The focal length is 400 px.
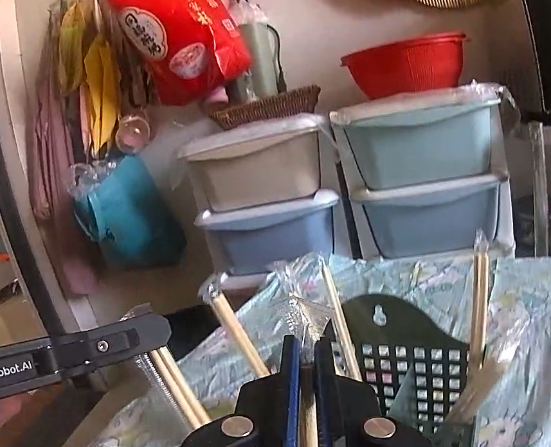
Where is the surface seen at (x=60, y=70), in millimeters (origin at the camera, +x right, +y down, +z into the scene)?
(-731, -526, 1125)

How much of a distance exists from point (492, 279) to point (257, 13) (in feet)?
2.935

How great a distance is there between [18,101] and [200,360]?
133.4 cm

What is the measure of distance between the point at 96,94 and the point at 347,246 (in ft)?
2.935

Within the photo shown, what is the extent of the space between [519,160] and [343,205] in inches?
19.64

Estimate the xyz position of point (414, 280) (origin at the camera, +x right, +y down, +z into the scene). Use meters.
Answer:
(0.229, 0.093, 0.622)

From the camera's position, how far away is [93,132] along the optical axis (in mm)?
1123

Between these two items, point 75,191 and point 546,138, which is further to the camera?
point 75,191

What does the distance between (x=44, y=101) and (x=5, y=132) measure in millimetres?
239

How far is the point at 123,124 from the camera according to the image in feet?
3.677

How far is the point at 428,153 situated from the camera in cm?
71.0

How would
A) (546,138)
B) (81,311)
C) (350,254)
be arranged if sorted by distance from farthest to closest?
(81,311), (350,254), (546,138)

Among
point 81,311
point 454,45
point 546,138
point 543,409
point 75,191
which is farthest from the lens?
point 81,311

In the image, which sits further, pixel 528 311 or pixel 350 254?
pixel 350 254

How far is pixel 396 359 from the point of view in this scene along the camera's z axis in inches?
11.61

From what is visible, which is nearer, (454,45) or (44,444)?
(454,45)

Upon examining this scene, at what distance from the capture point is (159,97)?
1059mm

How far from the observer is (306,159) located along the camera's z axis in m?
0.833

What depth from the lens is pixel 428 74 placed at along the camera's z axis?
2.305 feet

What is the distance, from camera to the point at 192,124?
117.0 centimetres

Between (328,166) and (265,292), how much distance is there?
0.319 m

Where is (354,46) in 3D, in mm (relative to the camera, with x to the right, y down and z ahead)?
(209, -492, 999)

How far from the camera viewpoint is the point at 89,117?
1123 mm
